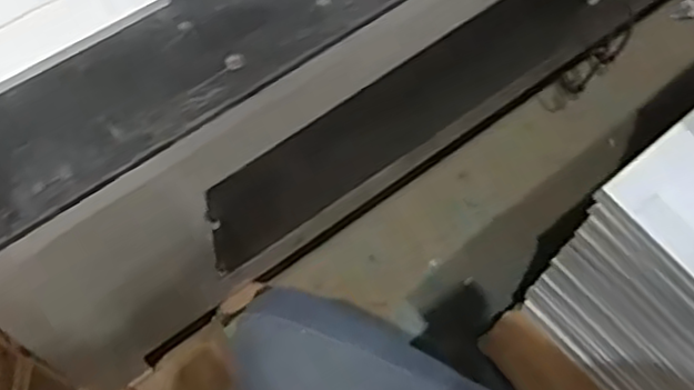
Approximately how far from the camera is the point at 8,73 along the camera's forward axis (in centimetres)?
49.6

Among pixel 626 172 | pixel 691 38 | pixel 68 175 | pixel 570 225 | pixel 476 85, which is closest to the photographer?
pixel 68 175

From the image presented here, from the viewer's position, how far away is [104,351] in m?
1.131

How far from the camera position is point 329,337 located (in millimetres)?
684

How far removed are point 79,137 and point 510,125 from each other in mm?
1040

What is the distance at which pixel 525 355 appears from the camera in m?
1.093

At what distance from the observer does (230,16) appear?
534 mm

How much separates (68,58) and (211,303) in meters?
0.678

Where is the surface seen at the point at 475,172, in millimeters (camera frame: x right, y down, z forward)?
(230, -43, 1372)

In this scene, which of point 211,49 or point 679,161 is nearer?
point 211,49

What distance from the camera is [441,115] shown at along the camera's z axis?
1.318m

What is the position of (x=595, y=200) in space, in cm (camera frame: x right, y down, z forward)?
(26.0, 0.4, 81.1)

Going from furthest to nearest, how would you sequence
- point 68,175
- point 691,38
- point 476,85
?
point 691,38, point 476,85, point 68,175

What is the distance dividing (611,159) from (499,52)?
33.7 centimetres

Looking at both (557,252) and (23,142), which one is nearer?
(23,142)

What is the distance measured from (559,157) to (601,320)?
1.661 feet

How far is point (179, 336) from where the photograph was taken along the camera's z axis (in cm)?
114.3

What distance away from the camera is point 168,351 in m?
1.142

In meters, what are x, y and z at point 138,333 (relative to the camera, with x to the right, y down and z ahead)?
(-0.319, 0.210, 1.132)

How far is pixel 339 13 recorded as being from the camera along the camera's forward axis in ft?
1.792

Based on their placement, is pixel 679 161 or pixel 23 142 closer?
pixel 23 142

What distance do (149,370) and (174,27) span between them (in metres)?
0.751

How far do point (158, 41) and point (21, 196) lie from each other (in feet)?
0.470
